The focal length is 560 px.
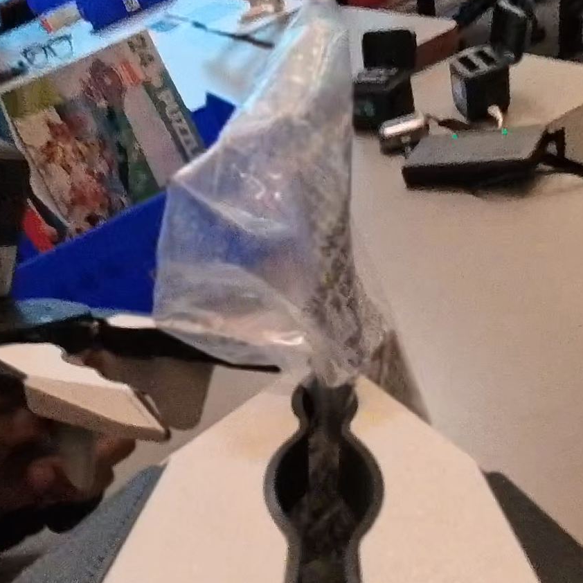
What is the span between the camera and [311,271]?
0.365 ft

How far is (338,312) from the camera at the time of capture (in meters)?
0.114

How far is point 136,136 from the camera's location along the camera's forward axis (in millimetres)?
643

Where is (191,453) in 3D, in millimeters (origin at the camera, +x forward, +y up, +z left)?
(96, -29, 18)

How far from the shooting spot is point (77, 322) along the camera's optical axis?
0.982ft

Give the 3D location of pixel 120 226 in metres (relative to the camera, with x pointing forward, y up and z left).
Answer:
(0.501, 0.047, 0.143)

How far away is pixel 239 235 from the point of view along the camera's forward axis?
111mm

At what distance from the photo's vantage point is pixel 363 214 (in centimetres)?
58.8

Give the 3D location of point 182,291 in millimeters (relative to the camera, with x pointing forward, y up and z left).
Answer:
(116, -1, 22)

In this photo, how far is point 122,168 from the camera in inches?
25.20

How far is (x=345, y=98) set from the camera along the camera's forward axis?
0.428 ft

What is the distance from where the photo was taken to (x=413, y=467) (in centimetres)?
9.0
